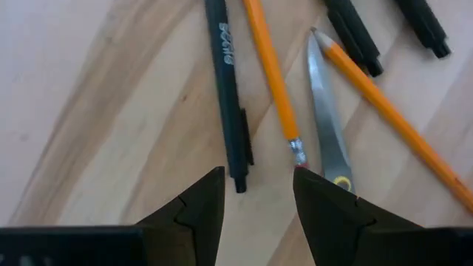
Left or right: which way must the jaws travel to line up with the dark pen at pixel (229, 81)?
left
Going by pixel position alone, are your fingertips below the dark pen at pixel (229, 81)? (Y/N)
Y
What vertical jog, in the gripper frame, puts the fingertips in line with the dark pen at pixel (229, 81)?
3.9 centimetres up
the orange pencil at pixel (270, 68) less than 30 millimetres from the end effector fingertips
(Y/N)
N
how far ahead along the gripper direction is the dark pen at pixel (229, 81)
2.8 centimetres
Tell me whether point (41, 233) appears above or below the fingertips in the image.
below
